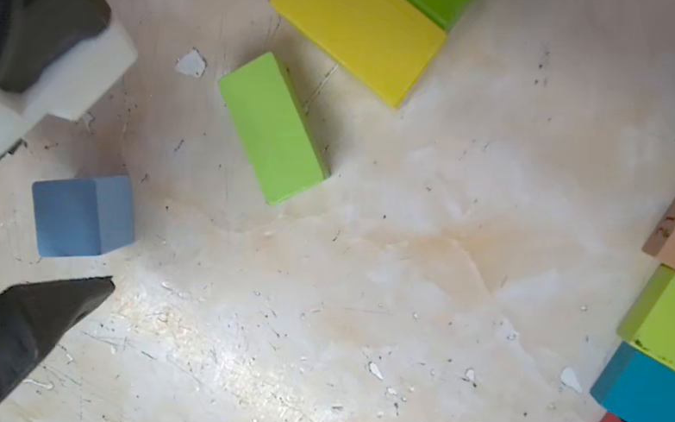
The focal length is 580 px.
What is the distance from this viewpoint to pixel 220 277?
0.257 meters

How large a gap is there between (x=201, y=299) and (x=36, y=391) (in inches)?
3.97

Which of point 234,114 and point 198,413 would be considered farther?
point 198,413

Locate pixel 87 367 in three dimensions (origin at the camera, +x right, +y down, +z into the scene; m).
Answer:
(-0.123, 0.071, 0.269)

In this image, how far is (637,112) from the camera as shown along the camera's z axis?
233mm

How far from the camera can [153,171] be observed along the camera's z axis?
257 mm

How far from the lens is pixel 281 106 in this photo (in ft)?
0.731

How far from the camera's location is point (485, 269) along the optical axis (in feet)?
0.798

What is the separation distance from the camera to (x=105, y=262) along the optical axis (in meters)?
0.263

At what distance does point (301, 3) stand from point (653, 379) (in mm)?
184

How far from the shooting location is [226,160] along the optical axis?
0.252 m

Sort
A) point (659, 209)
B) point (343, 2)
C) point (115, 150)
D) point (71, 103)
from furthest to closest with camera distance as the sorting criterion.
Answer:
point (115, 150)
point (659, 209)
point (343, 2)
point (71, 103)

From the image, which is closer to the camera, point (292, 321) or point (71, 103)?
point (71, 103)

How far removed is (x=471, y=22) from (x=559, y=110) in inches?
1.83

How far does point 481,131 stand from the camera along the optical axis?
0.239 meters

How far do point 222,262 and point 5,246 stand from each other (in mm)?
111

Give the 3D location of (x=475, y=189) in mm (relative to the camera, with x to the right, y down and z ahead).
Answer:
(54, -7, 241)

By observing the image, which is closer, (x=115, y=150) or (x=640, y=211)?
(x=640, y=211)

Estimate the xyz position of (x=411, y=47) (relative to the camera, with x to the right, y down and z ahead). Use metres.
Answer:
(0.025, -0.053, 0.212)

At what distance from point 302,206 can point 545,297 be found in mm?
105

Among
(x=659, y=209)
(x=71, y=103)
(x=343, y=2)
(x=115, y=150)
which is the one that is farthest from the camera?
(x=115, y=150)

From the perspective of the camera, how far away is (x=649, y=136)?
0.764 feet

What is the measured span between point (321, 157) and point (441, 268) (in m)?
0.066
